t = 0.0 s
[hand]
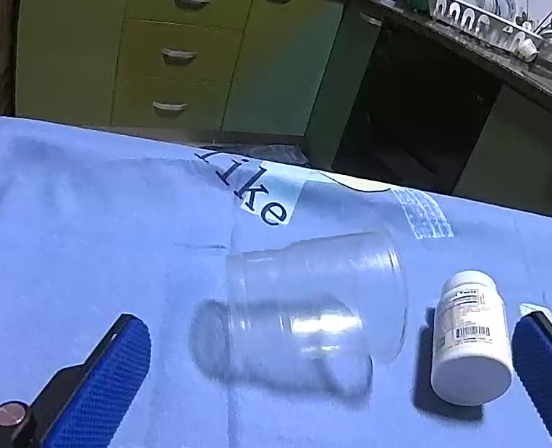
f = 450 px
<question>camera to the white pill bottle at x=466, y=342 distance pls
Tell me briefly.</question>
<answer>Roughly 22.2 centimetres from the viewpoint.</answer>
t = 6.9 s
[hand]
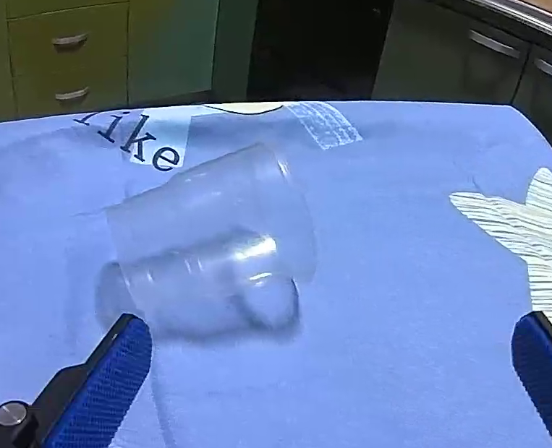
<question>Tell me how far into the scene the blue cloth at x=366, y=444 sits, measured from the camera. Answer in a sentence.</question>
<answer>The blue cloth at x=366, y=444 sits about 17.2 centimetres away.</answer>
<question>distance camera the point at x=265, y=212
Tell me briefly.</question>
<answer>Looks like 20.1 centimetres.</answer>
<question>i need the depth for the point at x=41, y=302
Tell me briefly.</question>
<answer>20.7 centimetres from the camera.</answer>
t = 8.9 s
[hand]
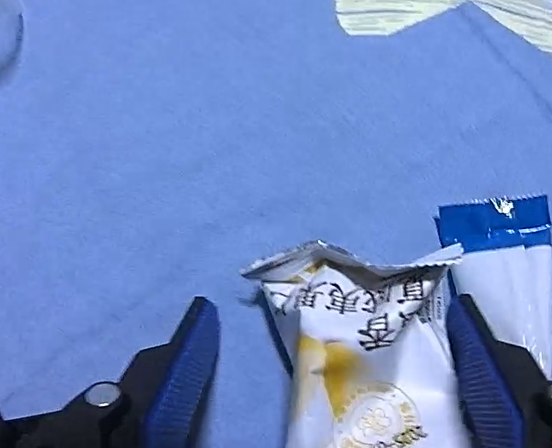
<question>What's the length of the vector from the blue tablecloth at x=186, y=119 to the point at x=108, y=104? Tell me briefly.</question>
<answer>approx 3.2 centimetres</answer>
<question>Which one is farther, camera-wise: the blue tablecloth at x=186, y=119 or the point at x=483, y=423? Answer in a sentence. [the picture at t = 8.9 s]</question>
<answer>The blue tablecloth at x=186, y=119, it's more distant.</answer>
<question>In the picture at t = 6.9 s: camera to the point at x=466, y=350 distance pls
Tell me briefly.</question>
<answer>Depth: 21.3 centimetres.</answer>
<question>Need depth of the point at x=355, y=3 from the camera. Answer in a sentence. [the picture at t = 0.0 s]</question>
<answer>It's 161.5 centimetres away.</answer>
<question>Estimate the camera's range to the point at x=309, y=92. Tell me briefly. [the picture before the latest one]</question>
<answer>Estimated at 143.5 centimetres.</answer>
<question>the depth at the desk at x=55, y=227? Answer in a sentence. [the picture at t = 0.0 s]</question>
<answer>It's 27.3 centimetres away.</answer>
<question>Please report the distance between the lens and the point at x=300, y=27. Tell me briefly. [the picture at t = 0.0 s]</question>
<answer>Estimated at 166.7 centimetres.</answer>
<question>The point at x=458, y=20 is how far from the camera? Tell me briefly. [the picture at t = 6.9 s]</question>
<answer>Somewhere near 90.8 centimetres.</answer>
